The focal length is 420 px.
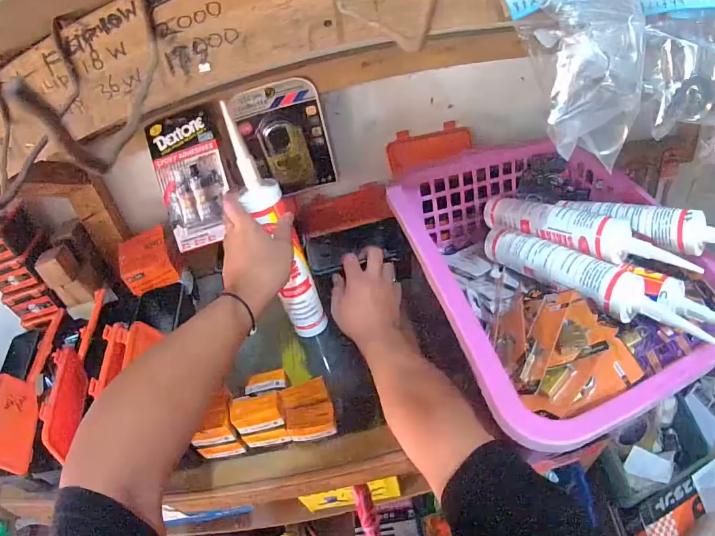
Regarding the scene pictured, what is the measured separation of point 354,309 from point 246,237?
17.5cm

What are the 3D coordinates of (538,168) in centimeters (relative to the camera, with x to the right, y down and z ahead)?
(27.1, -15.0, 57.3)

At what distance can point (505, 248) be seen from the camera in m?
0.490

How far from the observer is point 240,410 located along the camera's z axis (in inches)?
15.86

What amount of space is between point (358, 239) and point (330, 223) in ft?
0.173

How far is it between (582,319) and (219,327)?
1.039ft

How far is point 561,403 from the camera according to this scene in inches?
11.96

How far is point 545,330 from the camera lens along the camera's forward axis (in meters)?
0.341

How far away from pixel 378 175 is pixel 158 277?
0.386 m

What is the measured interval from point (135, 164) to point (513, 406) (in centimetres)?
65.9

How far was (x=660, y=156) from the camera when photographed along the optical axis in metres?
0.704

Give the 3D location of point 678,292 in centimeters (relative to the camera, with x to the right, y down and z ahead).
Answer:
(33.1, 2.0, 33.4)

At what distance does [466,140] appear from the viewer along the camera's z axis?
0.654 m

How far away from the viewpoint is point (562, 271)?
0.403 metres

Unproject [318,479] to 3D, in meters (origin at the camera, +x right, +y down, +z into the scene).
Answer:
(-0.040, 0.234, 0.420)

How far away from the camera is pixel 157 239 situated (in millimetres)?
595

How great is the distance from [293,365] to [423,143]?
17.27 inches

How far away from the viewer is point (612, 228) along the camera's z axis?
39.1cm
